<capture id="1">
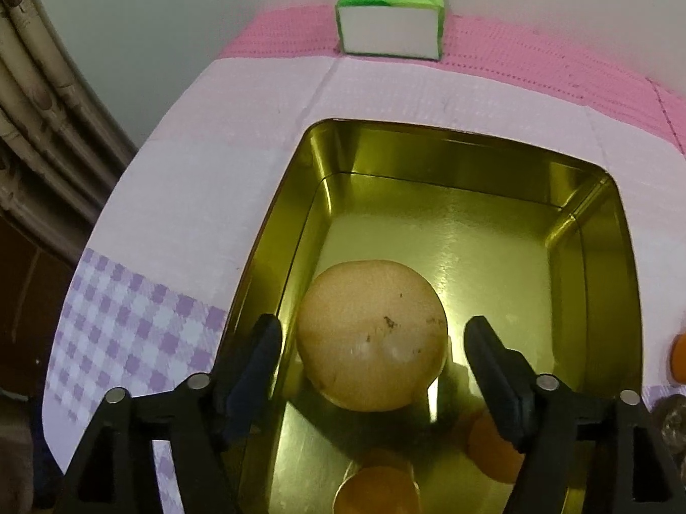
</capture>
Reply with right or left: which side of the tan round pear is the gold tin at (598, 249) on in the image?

Right.

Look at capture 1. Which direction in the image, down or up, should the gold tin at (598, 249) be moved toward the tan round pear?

Down.

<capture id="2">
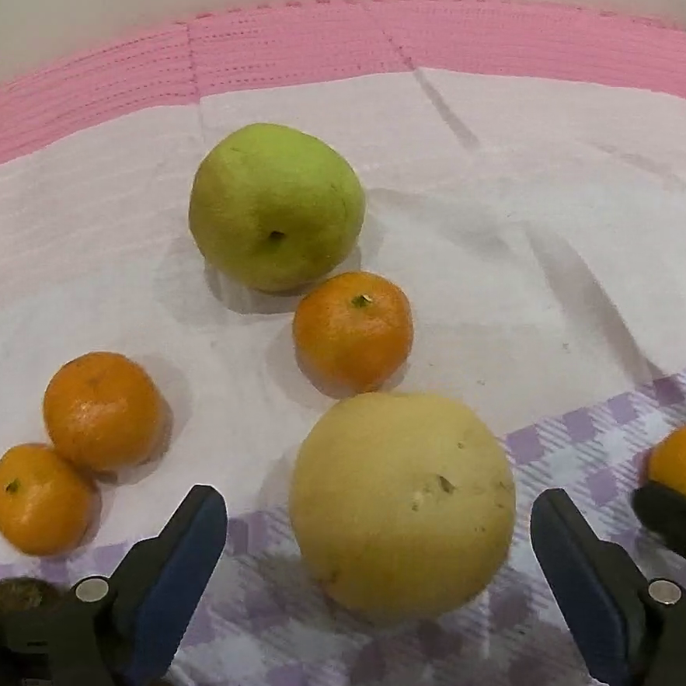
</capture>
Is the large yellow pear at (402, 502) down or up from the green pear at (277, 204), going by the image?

Down.

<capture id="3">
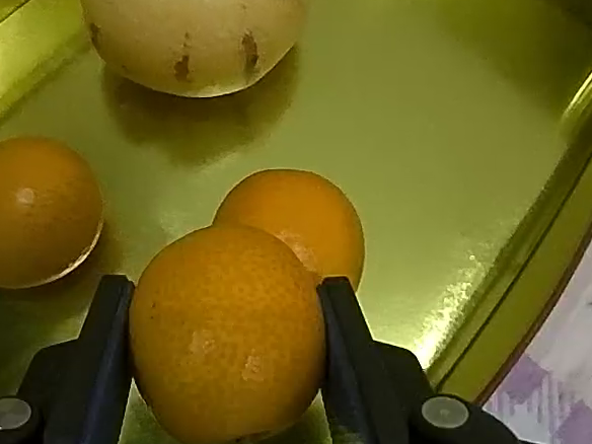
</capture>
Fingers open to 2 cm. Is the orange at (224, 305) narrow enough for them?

No.

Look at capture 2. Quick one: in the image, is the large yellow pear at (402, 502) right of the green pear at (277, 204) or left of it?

Right.

